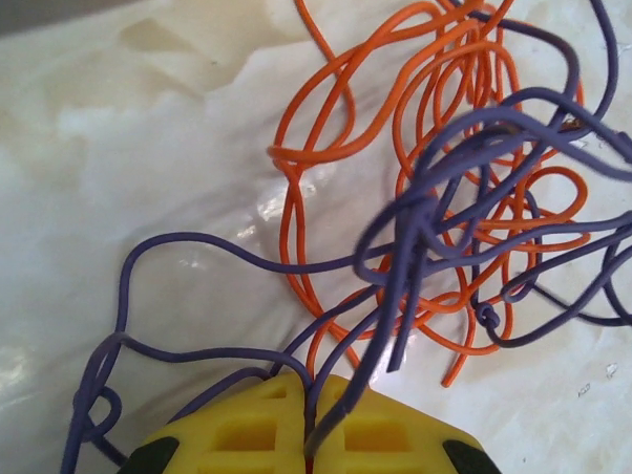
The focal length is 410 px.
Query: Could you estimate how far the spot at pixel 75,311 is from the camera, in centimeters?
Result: about 7.8cm
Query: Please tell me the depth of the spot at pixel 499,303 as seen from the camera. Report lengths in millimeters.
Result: about 124mm
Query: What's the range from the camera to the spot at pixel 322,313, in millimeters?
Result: about 98mm
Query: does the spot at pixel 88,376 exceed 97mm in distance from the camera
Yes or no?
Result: no
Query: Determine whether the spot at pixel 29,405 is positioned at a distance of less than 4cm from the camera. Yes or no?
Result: no
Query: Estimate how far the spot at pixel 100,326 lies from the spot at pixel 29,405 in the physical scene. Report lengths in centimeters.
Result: about 1.8cm
